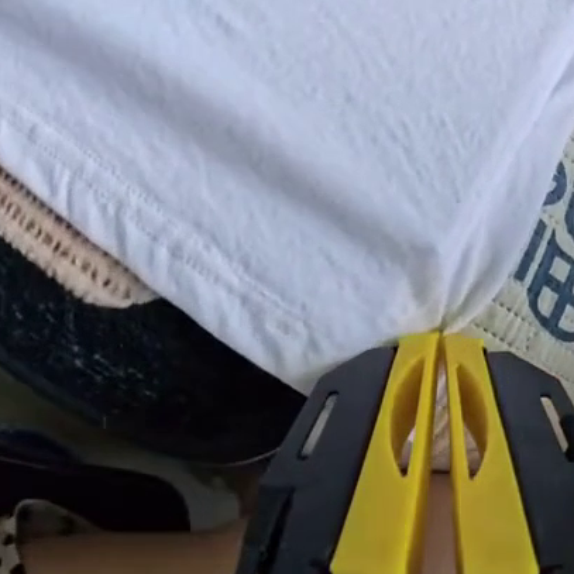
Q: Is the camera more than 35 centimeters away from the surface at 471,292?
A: no
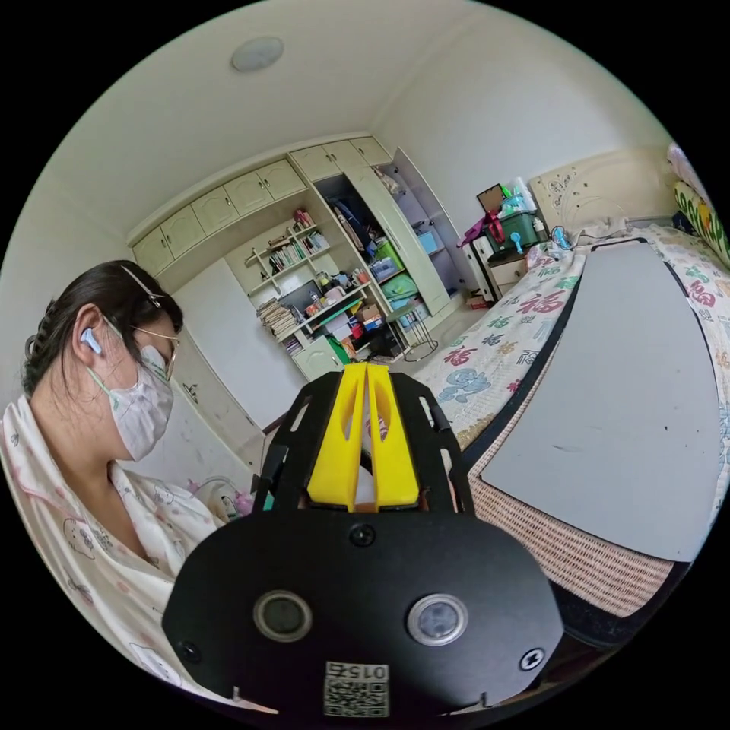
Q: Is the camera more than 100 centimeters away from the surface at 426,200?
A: yes
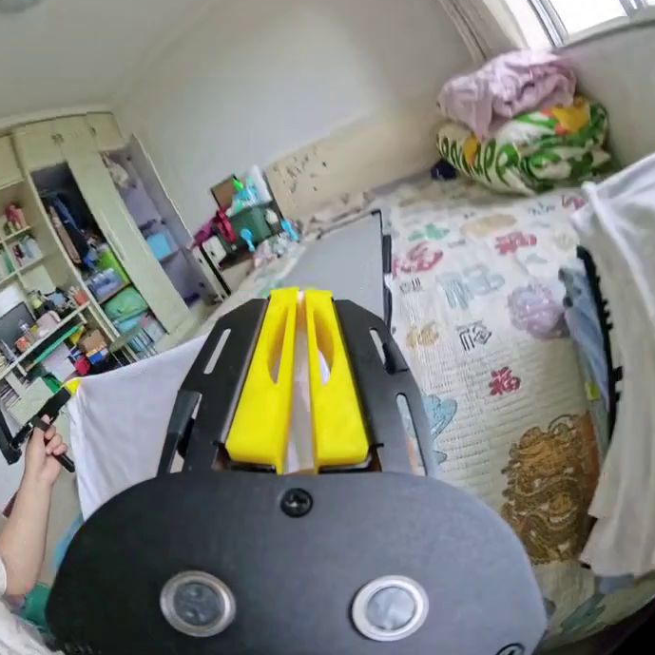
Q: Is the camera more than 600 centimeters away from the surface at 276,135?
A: no
